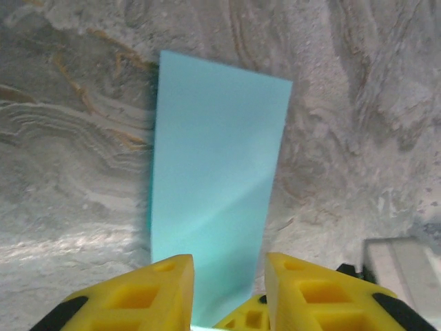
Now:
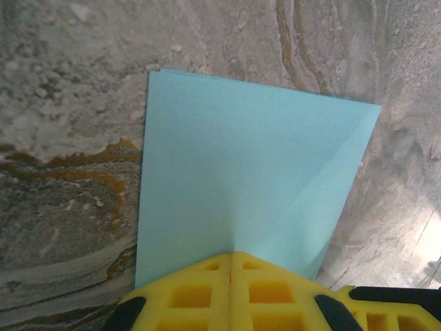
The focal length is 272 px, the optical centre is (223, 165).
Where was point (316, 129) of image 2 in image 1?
[255, 90]
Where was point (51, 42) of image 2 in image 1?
[154, 21]
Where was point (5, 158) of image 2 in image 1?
[133, 55]
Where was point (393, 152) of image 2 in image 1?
[313, 130]
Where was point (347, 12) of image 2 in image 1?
[266, 36]
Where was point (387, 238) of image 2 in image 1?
[325, 210]
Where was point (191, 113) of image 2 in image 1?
[195, 60]
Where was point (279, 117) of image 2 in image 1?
[234, 76]
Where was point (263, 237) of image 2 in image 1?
[227, 147]
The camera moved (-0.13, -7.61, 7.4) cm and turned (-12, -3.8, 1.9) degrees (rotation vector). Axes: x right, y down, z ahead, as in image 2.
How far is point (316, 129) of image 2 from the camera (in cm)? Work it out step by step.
Same point in image 1: (255, 90)
Lens distortion: small
Without the rotation = (255, 90) rotated by (12, 3.8, -1.9) degrees = (273, 21)
Shift in y = 21 - 129 = -108 px
Pixels from centre = 21 - 165 = -144 px
Depth = (focal length * move down - pixels from centre * move ahead) / shift = (272 * (-7.61) - (-144) * 7.4) / (-108) = (-2069.92 - (-1065.6)) / (-108) = -1004.32 / (-108) = 9.3 cm
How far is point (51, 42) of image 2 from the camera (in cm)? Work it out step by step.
Same point in image 1: (154, 21)
Lens distortion: small
Without the rotation = (154, 21) rotated by (12, 3.8, -1.9) degrees = (158, -56)
Shift in x = 158 - 51 = 107 px
Pixels from centre = 158 - 223 = -65 px
Depth = (focal length * move right - pixels from centre * move ahead) / shift = (272 * (-0.13) - (-65) * 7.4) / 107 = (-35.36 - (-481)) / 107 = 445.64 / 107 = 4.2 cm
